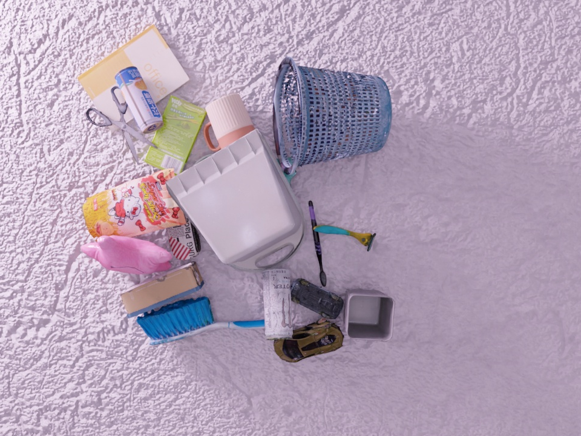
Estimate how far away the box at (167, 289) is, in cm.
118.3
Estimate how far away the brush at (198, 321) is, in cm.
120.0
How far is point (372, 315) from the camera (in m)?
1.10
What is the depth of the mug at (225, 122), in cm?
116.8
